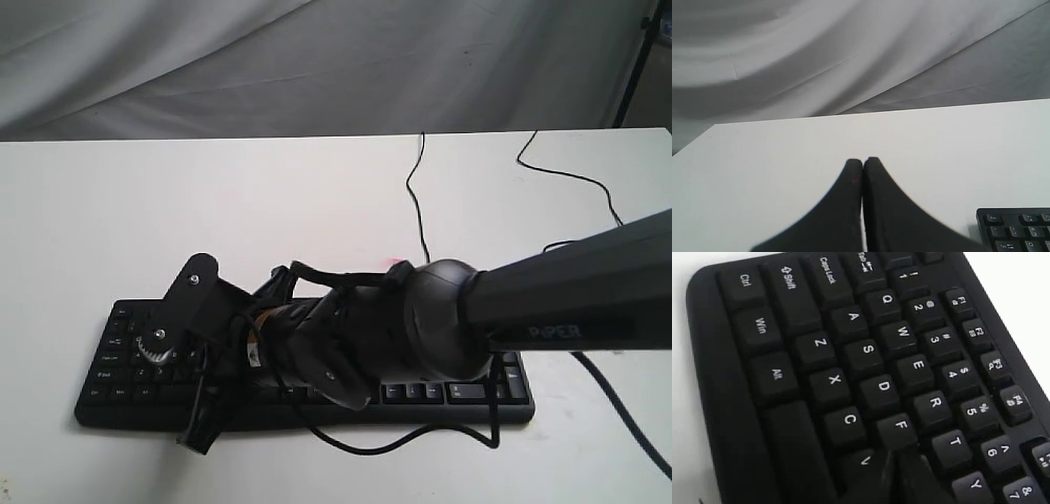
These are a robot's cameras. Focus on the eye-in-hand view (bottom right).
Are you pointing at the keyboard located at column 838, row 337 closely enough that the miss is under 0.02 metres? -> no
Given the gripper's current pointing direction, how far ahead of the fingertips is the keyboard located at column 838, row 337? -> 6.5 centimetres
